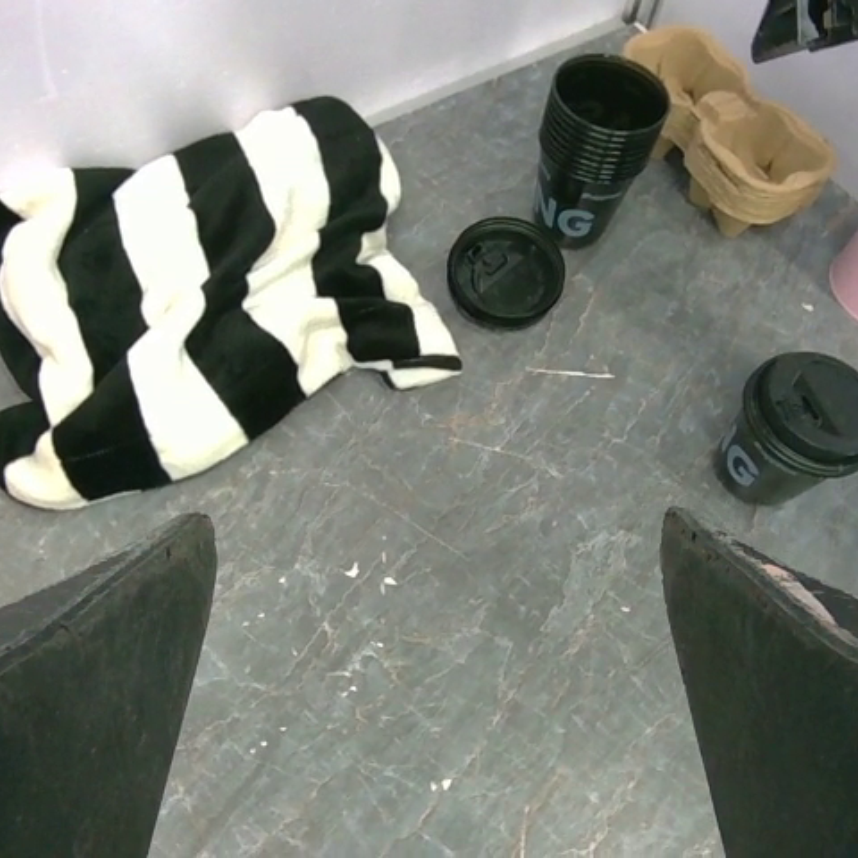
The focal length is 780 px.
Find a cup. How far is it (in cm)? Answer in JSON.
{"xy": [608, 99], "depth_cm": 60.1}
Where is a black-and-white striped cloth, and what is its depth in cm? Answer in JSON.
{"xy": [202, 285], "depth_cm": 53.1}
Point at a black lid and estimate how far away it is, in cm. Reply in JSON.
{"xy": [503, 258], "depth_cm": 62.2}
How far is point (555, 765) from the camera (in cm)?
46.7
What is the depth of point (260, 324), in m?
0.541
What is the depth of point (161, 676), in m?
0.119
